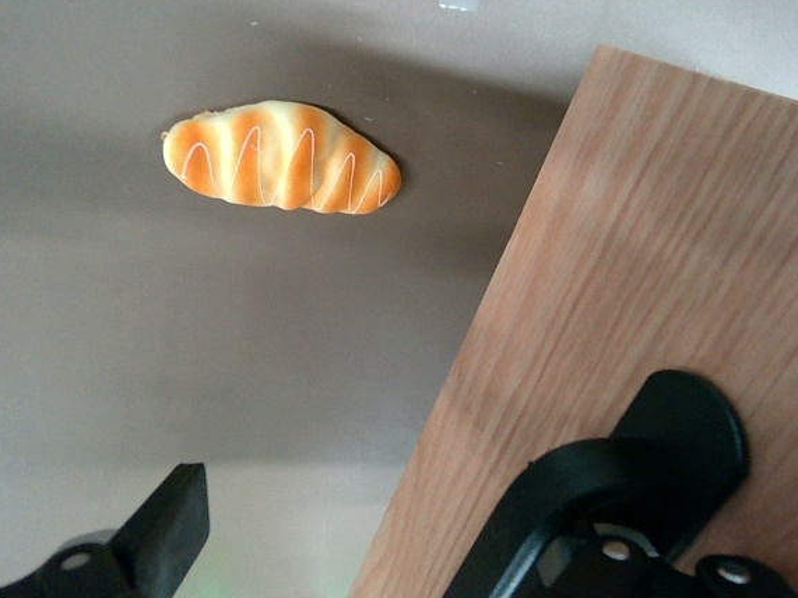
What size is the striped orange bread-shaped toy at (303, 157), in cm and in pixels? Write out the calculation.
Actual size ~ 13.4 cm
Edges: (163, 143), (399, 167)
Size in the image = sqrt((399 - 163)**2 + (167 - 143)**2) = 237 px
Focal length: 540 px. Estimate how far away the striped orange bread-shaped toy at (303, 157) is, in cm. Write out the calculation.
Distance = focal length * actual size / size in the image = 540 * 13.4 / 237 = 30.5 cm
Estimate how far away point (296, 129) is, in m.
0.29
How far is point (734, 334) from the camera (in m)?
0.12
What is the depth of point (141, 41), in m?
0.28
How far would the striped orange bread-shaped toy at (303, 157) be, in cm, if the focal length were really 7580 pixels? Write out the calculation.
Distance = focal length * actual size / size in the image = 7580 * 13.4 / 237 = 428.6 cm
